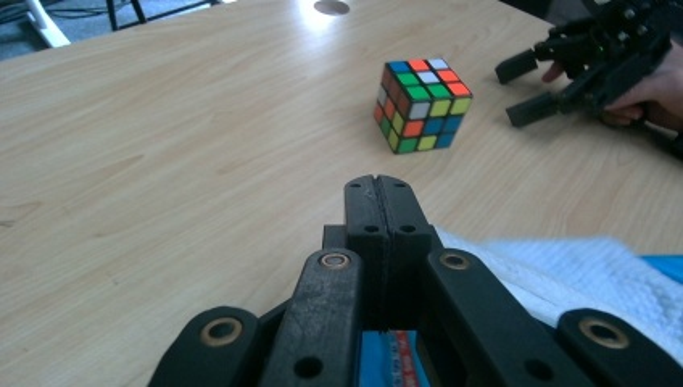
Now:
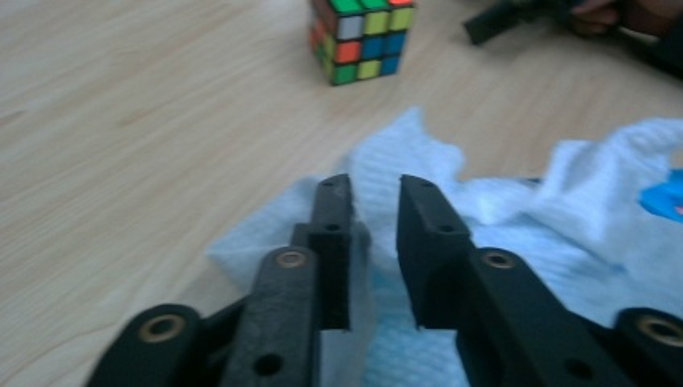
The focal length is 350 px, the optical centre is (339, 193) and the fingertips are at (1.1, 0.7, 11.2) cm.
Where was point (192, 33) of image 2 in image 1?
[277, 99]
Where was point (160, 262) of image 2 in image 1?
[253, 293]
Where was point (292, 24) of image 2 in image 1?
[360, 99]
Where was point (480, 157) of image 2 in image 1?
[525, 226]
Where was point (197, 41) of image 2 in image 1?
[281, 106]
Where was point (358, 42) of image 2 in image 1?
[422, 122]
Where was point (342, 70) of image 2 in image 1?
[405, 142]
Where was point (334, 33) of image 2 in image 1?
[403, 113]
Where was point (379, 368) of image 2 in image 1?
out of view
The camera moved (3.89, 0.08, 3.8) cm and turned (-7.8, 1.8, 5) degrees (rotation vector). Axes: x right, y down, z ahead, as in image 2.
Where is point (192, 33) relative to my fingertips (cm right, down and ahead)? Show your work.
In image 1: (277, 99)
Lens distortion: small
With the camera's turn undone = (277, 99) rotated by (7.8, -1.8, -5) degrees = (252, 52)
Disparity in x = 252 - 192 = 60 px
Pixels from centre = 252 - 339 = -87 px
Depth = (focal length * move right - pixels from centre * move ahead) / disparity = (350 * 3.89 - (-87) * 3.8) / 60 = (1361.5 - (-330.6)) / 60 = 1692.1 / 60 = 28.2 cm
Right of the camera: about -12.0 cm
Down from the camera: about -13.0 cm
From the fingertips = (right, down, depth) - fingertips = (-12.0, -13.0, 28.2) - (1.1, 0.7, 11.2) = (-13.1, -13.7, 17.0) cm
Would the fingertips close on that exact spot? no
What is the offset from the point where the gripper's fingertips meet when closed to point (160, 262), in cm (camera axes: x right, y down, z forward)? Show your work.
In image 1: (253, 293)
Lens distortion: small
With the camera's turn undone = (253, 293) rotated by (7.8, -1.8, -5) degrees = (251, 251)
Disparity in x = 251 - 160 = 91 px
Pixels from centre = 251 - 339 = -88 px
Depth = (focal length * move right - pixels from centre * move ahead) / disparity = (350 * 3.89 - (-88) * 3.8) / 91 = (1361.5 - (-334.4)) / 91 = 1695.9 / 91 = 18.6 cm
Right of the camera = (x - centre x) * depth / focal length = (160 - 339) * 18.6 / 350 = -9.5 cm
Down from the camera = (y - centre y) * depth / focal length = (262 - 193) * 18.6 / 350 = 3.7 cm
From the fingertips = (right, down, depth) - fingertips = (-9.5, 3.7, 18.6) - (1.1, 0.7, 11.2) = (-10.6, 3.0, 7.4) cm
Would the fingertips close on that exact spot? no
